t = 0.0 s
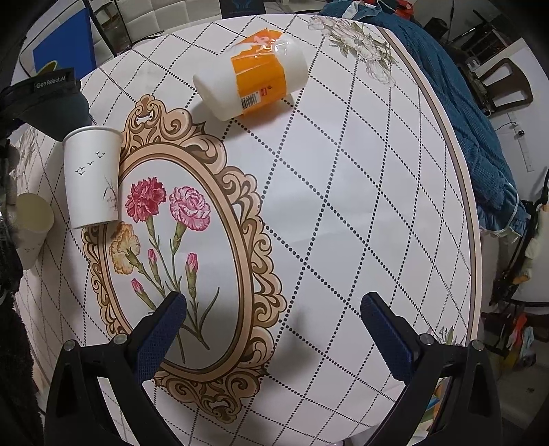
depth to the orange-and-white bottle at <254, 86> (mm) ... 142
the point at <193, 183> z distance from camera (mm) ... 188
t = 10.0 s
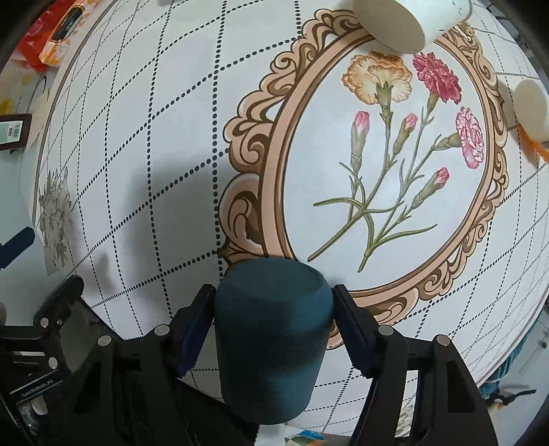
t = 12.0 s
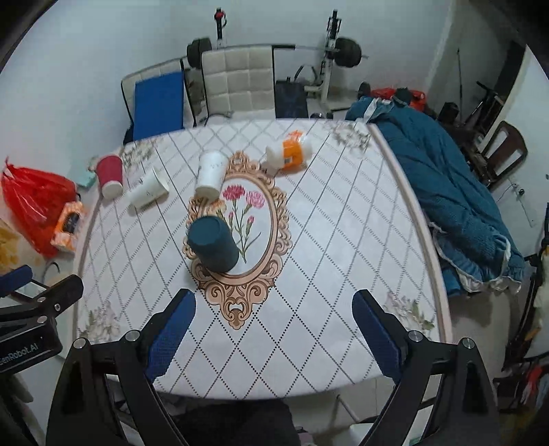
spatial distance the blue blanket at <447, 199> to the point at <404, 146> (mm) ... 472
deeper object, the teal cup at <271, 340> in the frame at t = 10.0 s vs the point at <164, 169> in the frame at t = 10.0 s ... point at <164, 169> in the frame at t = 10.0 s
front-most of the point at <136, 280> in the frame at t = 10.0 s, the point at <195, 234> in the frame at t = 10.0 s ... point at <195, 234> in the frame at t = 10.0 s
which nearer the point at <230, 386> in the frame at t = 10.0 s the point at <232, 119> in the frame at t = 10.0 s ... point at <230, 386> in the frame at t = 10.0 s
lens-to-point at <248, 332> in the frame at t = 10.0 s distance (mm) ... 82
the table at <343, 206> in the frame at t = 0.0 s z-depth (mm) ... 202
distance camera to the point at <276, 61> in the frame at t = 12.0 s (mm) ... 1606
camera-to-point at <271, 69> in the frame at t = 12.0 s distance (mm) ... 893
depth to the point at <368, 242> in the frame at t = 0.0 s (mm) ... 204
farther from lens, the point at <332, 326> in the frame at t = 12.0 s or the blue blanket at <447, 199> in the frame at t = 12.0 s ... blue blanket at <447, 199> in the frame at t = 12.0 s
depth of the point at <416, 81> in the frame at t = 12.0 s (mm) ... 1652
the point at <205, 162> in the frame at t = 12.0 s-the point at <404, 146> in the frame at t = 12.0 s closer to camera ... point at <205, 162> in the frame at t = 12.0 s
